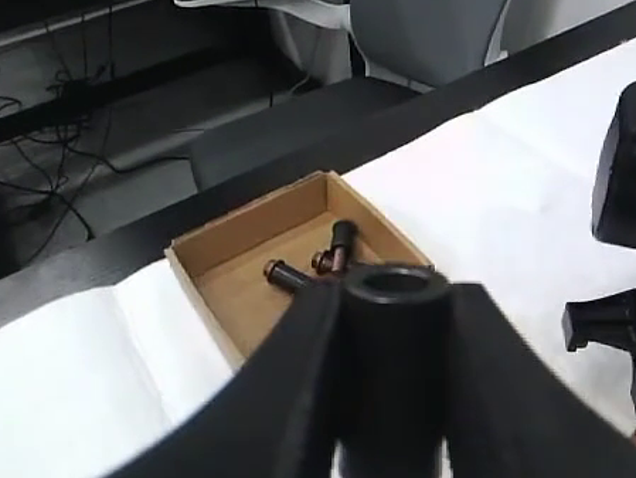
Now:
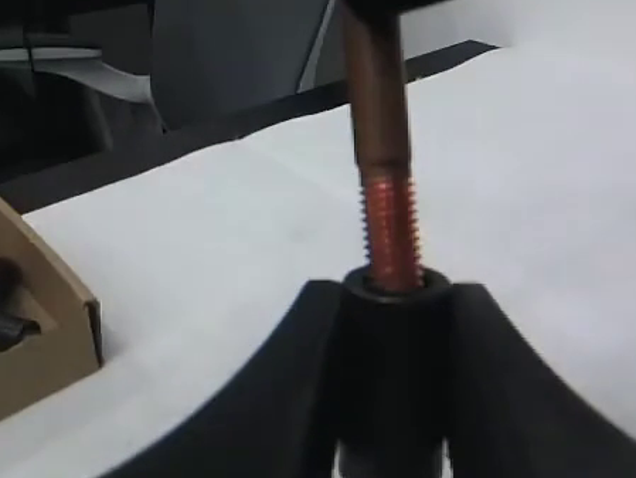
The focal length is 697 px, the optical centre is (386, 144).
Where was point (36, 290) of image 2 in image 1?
[370, 241]
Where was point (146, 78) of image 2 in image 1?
[345, 9]
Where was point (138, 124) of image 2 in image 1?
[321, 38]
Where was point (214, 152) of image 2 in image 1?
[459, 123]
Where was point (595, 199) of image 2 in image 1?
out of view
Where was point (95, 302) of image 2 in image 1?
[432, 265]
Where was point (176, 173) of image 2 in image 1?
[435, 143]
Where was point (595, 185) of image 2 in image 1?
out of view
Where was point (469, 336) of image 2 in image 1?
on the gripper
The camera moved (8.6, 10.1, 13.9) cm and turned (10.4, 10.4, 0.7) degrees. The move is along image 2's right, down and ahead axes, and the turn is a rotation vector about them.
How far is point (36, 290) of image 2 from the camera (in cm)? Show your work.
Match in image 1: (370, 241)
Lens distortion: small
With the camera's turn undone = (370, 241) rotated by (-10.4, -10.4, -0.7) degrees = (240, 380)
Parallax in x = 240 - 36 = 204 px
Pixels from centre = 240 - 386 = -146 px
Depth = (focal length * move right - pixels from centre * move ahead) / parallax = (697 * 8.6 - (-146) * 13.9) / 204 = (5994.2 - (-2029.4)) / 204 = 8023.6 / 204 = 39.3 cm
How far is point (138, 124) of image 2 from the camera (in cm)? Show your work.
Match in image 1: (321, 38)
Lens distortion: small
With the camera's turn undone = (321, 38) rotated by (-10.4, -10.4, -0.7) degrees = (190, 166)
Parallax in x = 190 - 138 = 52 px
Pixels from centre = 190 - 386 = -196 px
Depth = (focal length * move right - pixels from centre * move ahead) / parallax = (697 * 8.6 - (-196) * 13.9) / 52 = (5994.2 - (-2724.4)) / 52 = 8718.6 / 52 = 167.7 cm
